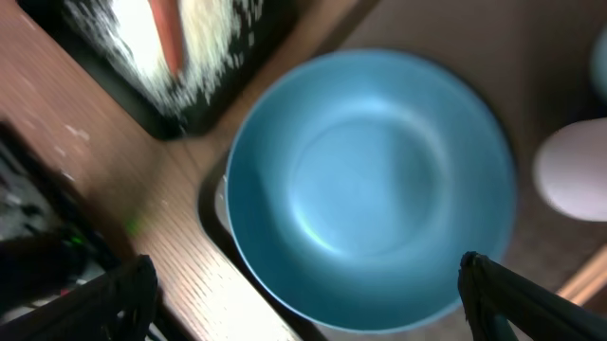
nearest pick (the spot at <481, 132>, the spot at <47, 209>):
the spot at <481, 132>
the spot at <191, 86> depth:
30cm
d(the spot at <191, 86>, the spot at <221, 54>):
4cm
